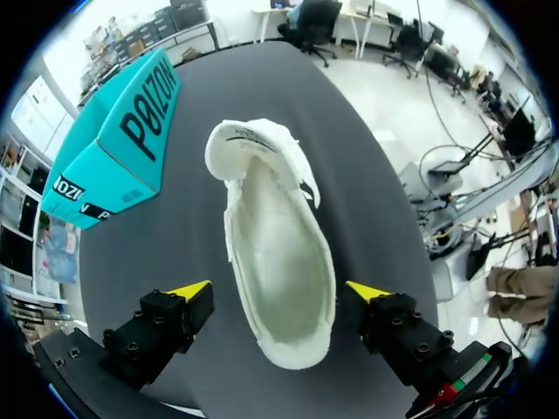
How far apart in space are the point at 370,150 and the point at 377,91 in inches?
77.30

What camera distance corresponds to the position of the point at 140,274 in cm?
22.1

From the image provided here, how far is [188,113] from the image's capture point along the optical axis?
1.093 ft

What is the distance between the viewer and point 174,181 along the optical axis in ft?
0.893

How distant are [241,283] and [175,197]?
7.89 inches

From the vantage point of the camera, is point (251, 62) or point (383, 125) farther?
point (383, 125)

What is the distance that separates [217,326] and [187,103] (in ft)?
1.526

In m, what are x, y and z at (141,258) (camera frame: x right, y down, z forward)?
(-0.222, 0.072, 0.230)

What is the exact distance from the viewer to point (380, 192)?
0.820ft

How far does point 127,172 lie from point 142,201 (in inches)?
3.45

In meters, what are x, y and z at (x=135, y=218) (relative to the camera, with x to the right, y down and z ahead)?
(-0.255, 0.008, 0.254)

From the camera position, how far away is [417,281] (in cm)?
20.1

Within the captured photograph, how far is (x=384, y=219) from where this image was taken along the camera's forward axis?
0.772 feet

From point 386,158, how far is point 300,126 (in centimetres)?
16.2

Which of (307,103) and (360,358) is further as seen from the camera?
(307,103)

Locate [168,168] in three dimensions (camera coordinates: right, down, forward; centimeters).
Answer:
(-20.2, -8.4, 28.3)

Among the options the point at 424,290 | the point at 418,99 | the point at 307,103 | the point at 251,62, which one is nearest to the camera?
the point at 424,290

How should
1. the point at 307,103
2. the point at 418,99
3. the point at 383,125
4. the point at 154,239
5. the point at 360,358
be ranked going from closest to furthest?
the point at 360,358
the point at 154,239
the point at 307,103
the point at 383,125
the point at 418,99

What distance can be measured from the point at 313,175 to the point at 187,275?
0.229 m

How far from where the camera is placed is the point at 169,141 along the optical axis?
30.6cm

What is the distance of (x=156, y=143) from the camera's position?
26.8 cm

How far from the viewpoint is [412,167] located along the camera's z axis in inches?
30.44

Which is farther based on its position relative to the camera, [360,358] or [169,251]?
[169,251]
